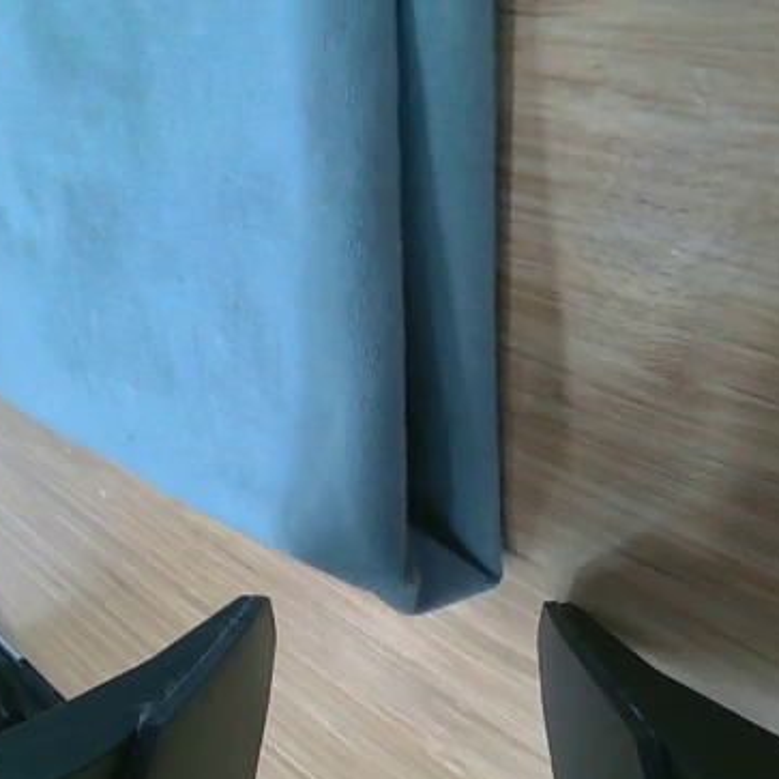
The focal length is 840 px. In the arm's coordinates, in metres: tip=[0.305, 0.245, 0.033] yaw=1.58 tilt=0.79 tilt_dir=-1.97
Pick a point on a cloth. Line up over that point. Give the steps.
Cloth: at (192, 226)
Going straight down, the gripper lands at: (410, 609)
Error right in the picture ≈ -0.049 m
Error up in the picture ≈ 0.058 m
Picture right, in the arm's axes = (cos(yaw), sin(yaw)) = (cos(1.58), sin(1.58)) = (-0.009, 1.000)
Picture up, in the arm's axes = (-sin(yaw), cos(yaw)) = (-1.000, -0.009)
Move = error right × picture right + error up × picture up = -0.049 × (-0.009, 1.000) + 0.058 × (-1.000, -0.009) = (-0.058, -0.050) m
Target = tip + move = (0.305, 0.245) + (-0.058, -0.050) = (0.247, 0.195) m
Distance to move = √((-0.058)² + (-0.050)²) = 0.077 m
Lined up before the move (within 0.02 m)? 0.077 ≥ 0.02, so no
